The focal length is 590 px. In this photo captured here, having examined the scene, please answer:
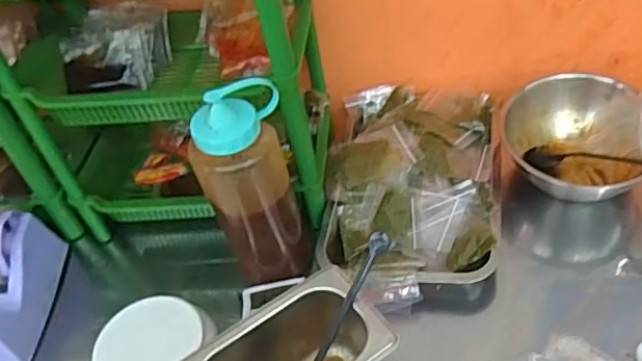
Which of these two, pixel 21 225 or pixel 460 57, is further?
pixel 460 57

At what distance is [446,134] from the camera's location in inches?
29.14

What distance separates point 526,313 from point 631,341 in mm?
109

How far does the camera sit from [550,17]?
2.412 feet

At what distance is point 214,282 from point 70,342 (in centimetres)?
18.9

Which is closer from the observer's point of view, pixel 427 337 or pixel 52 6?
pixel 427 337

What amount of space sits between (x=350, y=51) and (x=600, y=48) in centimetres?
33.8

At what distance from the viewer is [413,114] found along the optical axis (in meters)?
0.76

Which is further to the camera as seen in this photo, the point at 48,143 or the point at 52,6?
the point at 52,6

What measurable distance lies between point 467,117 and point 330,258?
0.27 meters

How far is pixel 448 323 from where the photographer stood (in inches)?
24.12

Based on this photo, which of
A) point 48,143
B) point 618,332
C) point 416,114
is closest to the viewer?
point 618,332

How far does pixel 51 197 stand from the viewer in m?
0.74

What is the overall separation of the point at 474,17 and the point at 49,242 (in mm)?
583

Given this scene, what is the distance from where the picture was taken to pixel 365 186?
710 millimetres

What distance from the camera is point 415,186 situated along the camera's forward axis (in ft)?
2.30

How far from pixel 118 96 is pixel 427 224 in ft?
1.23

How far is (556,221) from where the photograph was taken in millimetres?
741

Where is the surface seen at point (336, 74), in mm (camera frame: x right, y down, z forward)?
(26, -141, 802)

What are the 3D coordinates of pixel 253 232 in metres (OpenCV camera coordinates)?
(-0.065, 0.055, 0.625)

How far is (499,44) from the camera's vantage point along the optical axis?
77.2 centimetres

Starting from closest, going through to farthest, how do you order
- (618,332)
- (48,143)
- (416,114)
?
1. (618,332)
2. (48,143)
3. (416,114)

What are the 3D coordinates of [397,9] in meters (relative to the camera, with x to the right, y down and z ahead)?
(0.103, -0.217, 0.755)
